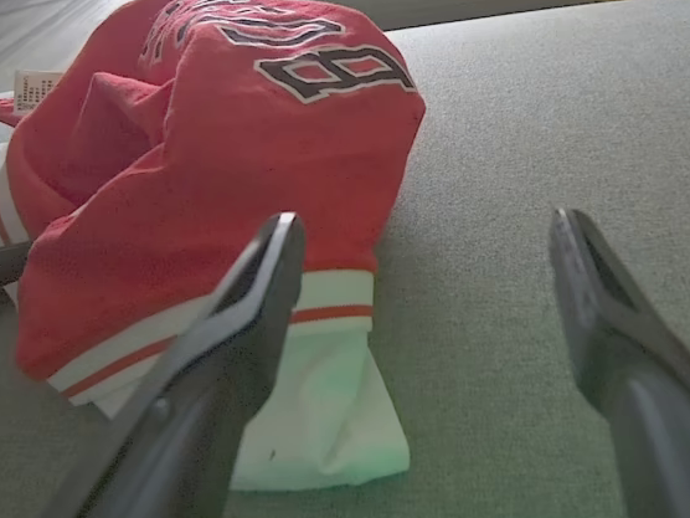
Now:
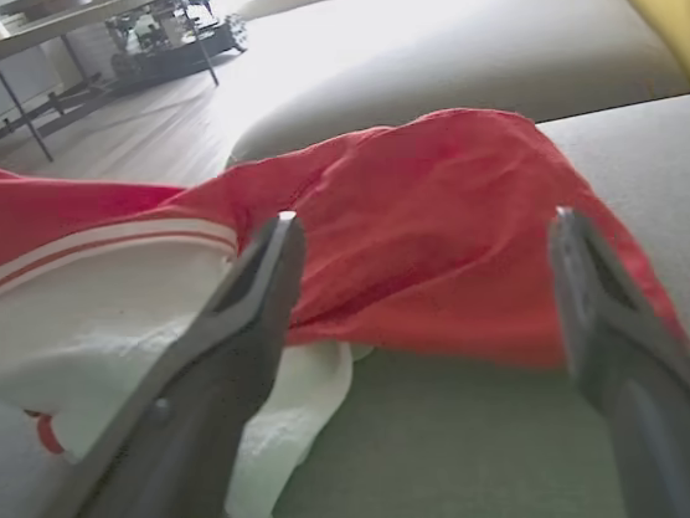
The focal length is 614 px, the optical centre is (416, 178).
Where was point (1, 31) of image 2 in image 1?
out of view
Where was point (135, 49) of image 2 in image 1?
out of view
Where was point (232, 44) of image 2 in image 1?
out of view
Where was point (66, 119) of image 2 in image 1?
out of view
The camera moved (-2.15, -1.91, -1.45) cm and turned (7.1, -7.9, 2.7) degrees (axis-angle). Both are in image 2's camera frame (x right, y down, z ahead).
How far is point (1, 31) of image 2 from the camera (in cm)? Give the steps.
Same point in image 1: out of view, so can't triangulate
Depth ≈ 223.3 cm
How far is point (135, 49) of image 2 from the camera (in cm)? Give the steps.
Same point in image 1: out of view, so can't triangulate
Depth ≈ 308.3 cm
